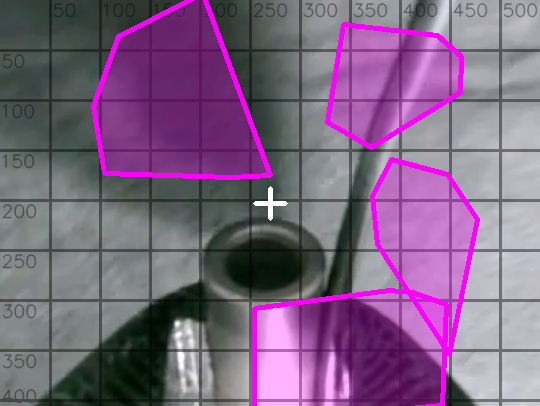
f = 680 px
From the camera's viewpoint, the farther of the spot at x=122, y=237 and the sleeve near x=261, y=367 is the spot at x=122, y=237.
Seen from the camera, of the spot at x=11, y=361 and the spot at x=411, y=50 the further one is the spot at x=11, y=361.
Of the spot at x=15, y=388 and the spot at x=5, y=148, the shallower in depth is the spot at x=5, y=148.
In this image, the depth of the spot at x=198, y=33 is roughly 12.3 centimetres.
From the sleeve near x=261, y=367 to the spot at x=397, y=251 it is 5.0 centimetres.
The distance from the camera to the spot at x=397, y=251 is 15.2 centimetres.
